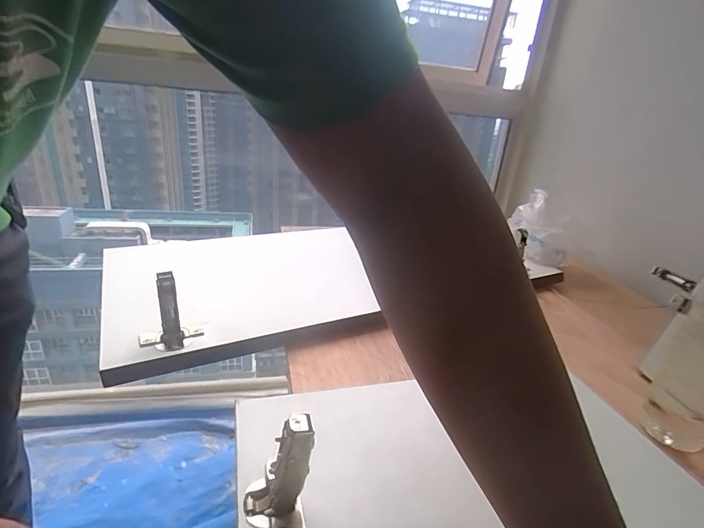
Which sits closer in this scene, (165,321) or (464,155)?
(464,155)

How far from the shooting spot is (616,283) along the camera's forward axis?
2.186 feet

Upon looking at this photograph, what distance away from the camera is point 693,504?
0.293 meters

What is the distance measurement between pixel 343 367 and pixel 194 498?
727 millimetres

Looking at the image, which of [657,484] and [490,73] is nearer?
[657,484]

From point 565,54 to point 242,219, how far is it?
102.5 centimetres

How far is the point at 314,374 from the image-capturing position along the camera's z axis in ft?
1.334

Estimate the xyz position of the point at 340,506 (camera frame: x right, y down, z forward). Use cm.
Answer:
(-0.8, 16.3, 26.8)

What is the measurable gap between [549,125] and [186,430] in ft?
4.147

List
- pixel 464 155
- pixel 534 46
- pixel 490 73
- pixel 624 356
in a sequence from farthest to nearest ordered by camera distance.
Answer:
pixel 490 73 > pixel 534 46 > pixel 624 356 > pixel 464 155

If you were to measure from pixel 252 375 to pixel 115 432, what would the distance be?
16.22 inches

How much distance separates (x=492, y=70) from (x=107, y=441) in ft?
5.263

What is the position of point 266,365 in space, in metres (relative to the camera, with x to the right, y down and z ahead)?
(-0.213, 0.252, 0.989)

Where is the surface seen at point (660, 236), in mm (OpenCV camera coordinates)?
(363, -33, 468)

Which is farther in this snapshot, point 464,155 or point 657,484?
point 657,484

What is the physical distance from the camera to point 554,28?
115.2 centimetres

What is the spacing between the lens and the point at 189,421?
1.089 meters

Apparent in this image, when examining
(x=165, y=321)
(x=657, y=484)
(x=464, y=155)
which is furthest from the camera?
(x=165, y=321)

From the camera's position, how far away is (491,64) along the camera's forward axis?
1.355 meters

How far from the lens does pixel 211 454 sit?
101.8 centimetres

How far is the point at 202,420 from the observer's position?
3.594 feet

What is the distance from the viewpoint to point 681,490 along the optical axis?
0.301 m

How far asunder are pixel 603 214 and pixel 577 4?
76.0cm
